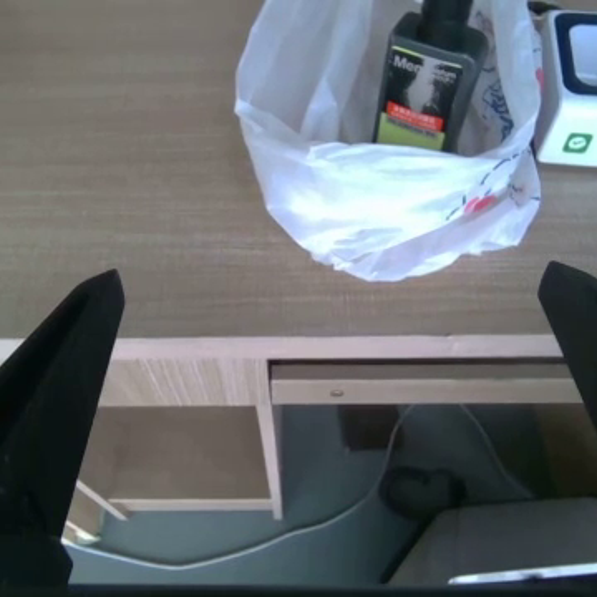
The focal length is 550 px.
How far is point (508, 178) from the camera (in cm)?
33.7
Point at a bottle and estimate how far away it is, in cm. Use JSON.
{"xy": [438, 48], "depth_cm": 33.9}
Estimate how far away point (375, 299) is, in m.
0.35
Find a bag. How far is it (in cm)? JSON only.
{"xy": [390, 208], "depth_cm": 31.8}
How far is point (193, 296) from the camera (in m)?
0.35
